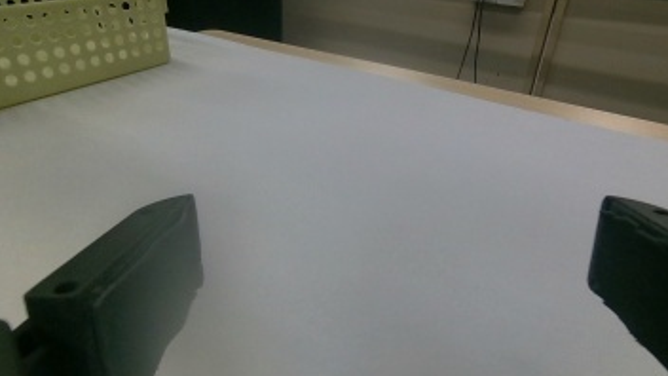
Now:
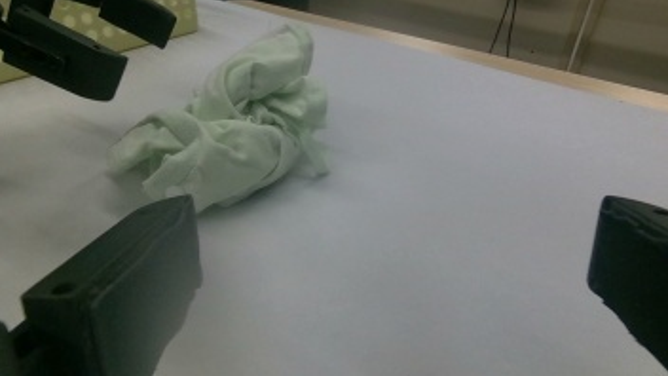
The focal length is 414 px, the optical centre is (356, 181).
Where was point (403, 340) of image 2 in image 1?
[361, 344]
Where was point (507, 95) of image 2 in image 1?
[464, 117]
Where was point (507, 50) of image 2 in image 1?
[474, 74]
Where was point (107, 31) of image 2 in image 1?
[79, 64]
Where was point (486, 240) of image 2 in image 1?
[441, 250]
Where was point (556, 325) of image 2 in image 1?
[502, 324]
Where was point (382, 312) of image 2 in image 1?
[343, 319]
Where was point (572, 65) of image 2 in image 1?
[536, 88]
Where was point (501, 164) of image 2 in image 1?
[457, 180]
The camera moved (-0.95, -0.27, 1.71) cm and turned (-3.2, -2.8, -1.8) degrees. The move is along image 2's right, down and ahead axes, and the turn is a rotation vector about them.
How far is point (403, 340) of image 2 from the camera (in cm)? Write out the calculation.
Match in image 1: (361, 344)
Lens distortion: small
With the camera's turn undone = (361, 344) rotated by (3.2, 2.8, 1.8) degrees = (376, 318)
Shift in x = 376 − 403 = -27 px
Pixels from centre = 376 − 356 = 20 px
Depth = (focal length × move right − pixels from centre × move ahead) / shift = (414 × (-0.95) − 20 × 1.71) / (-27) = (-393.3 − 34.2) / (-27) = -427.5 / (-27) = 15.8 cm
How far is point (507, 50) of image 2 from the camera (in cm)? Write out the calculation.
Match in image 1: (474, 74)
Lens distortion: small
With the camera's turn undone = (474, 74) rotated by (3.2, 2.8, 1.8) degrees = (502, 51)
Shift in x = 502 − 507 = -5 px, too small to triangulate
Depth ≈ 141.4 cm
